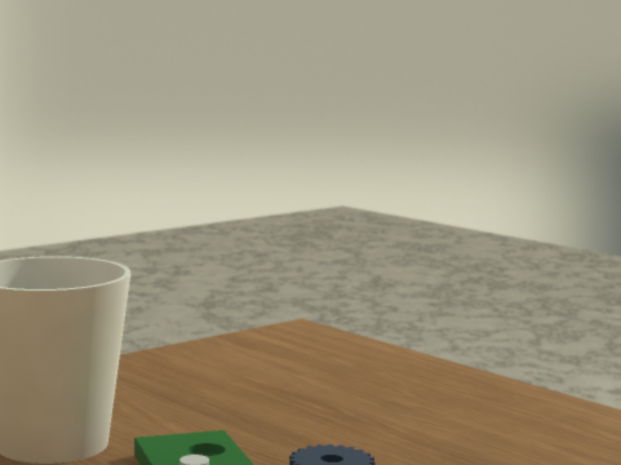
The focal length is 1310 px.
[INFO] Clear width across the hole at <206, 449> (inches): 0.8 in
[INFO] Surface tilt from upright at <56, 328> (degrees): 8°
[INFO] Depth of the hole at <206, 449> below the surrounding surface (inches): 0.2 in
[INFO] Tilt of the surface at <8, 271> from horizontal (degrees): 82°
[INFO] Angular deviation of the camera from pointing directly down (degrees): 80°
